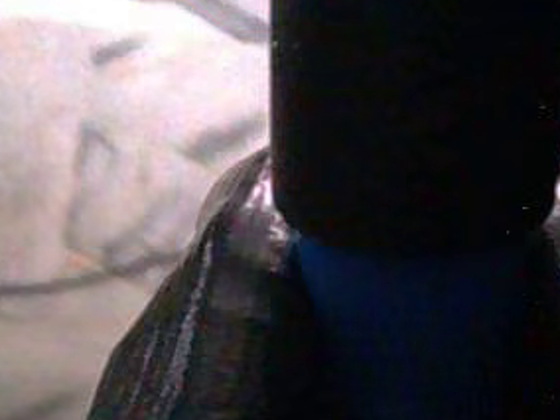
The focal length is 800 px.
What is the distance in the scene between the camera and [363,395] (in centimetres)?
6.9

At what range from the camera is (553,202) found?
64 millimetres

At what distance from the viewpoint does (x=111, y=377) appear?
6.7 centimetres

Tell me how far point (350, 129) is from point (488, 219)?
1.3 cm

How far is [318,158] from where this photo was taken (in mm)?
61

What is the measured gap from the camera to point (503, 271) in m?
0.063

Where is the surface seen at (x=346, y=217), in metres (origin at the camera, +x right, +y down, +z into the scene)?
(0.005, 0.001, 0.061)

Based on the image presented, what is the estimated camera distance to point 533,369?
6.6 centimetres

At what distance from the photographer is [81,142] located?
1.158m

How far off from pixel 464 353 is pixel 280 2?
1.24 inches

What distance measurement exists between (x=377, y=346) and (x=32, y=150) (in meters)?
1.132

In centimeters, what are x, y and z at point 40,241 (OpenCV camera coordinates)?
(-29.4, 3.7, 102.5)

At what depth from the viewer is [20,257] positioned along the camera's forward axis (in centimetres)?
100.5

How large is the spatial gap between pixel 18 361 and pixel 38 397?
1.98 inches

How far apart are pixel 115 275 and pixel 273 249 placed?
0.954 m

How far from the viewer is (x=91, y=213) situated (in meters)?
1.066

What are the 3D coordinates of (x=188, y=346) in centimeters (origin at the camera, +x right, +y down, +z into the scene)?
(-0.7, 1.0, 6.2)
